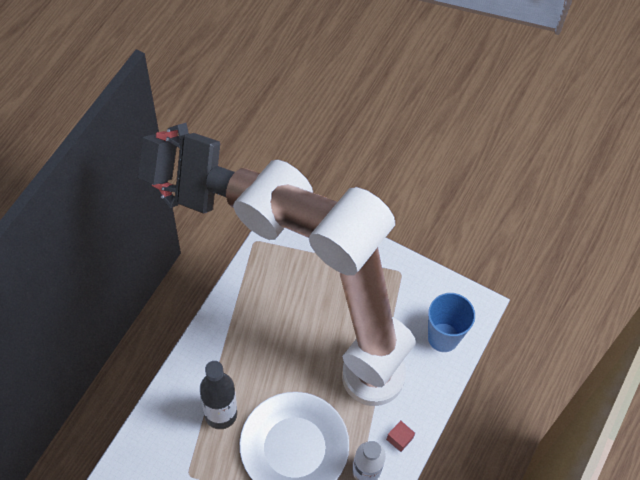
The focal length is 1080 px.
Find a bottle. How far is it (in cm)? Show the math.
Position in the image: (218, 397)
Edge pixels: (201, 397), (234, 392)
Size in pixels = √((234 − 201)² + (397 − 392)²) = 33 px
True size ≈ 5.5 cm
Distance from the camera = focal length × true size ÷ size in pixels = 1080 × 5.5 ÷ 33 = 180.0 cm
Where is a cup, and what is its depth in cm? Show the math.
Position in the image: (449, 320)
Edge pixels: (430, 343), (464, 297)
Size in pixels = √((464 − 430)² + (343 − 297)²) = 57 px
True size ≈ 10.9 cm
Distance from the camera = focal length × true size ÷ size in pixels = 1080 × 10.9 ÷ 57 = 206.5 cm
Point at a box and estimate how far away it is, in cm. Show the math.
Position in the image: (156, 160)
Edge pixels: (154, 184), (160, 140)
Size in pixels = √((160 − 154)² + (184 − 140)²) = 44 px
True size ≈ 7.9 cm
Distance from the camera = focal length × true size ÷ size in pixels = 1080 × 7.9 ÷ 44 = 193.9 cm
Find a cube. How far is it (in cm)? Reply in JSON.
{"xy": [400, 436], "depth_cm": 191.4}
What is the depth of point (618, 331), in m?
2.745
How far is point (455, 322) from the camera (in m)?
2.030
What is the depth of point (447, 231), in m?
2.861
